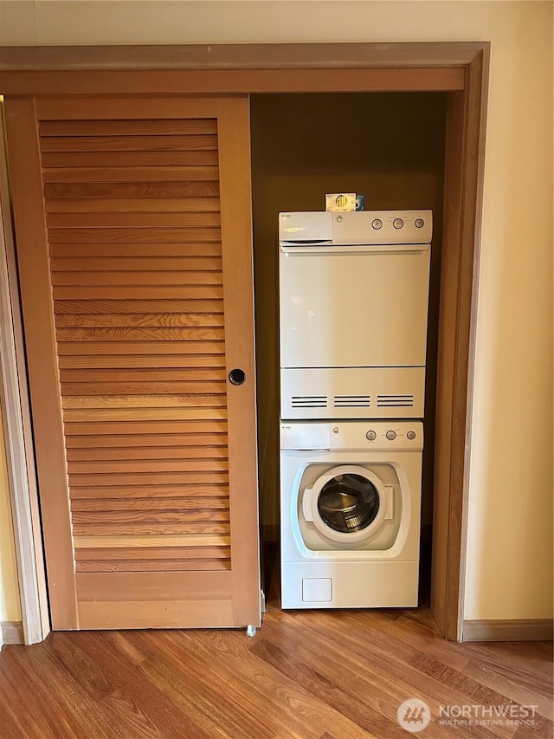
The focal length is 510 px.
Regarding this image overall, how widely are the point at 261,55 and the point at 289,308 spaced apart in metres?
0.78

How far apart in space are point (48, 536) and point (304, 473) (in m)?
0.95

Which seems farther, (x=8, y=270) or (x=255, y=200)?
(x=255, y=200)

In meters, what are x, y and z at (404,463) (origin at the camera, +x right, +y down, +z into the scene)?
(0.47, 0.34, 1.86)

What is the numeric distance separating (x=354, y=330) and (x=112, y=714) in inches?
56.3

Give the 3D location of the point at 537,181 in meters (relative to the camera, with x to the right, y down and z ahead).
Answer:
(0.81, -0.58, 1.57)

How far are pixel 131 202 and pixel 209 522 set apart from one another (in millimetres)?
1124

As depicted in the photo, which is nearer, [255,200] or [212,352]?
[212,352]

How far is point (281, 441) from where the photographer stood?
1.85 metres

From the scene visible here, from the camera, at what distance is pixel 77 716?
5.01 ft

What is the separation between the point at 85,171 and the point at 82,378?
669 mm

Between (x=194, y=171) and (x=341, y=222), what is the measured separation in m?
0.51

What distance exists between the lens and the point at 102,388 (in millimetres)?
1724

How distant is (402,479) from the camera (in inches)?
74.2

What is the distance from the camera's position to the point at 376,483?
1.91m

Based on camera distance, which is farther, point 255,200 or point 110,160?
point 255,200

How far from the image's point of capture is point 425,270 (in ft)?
5.70

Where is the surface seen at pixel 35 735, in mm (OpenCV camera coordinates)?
(-702, 1060, 1470)

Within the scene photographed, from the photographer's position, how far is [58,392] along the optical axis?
1718mm

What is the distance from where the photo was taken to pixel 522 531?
177 cm

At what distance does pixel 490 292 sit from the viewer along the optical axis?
1.63 metres
